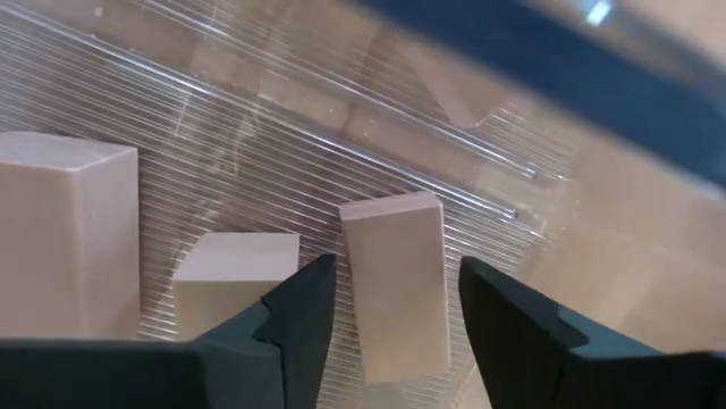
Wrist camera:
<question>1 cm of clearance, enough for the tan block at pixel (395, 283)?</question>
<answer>no</answer>
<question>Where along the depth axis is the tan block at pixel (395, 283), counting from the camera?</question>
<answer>4.2 in</answer>
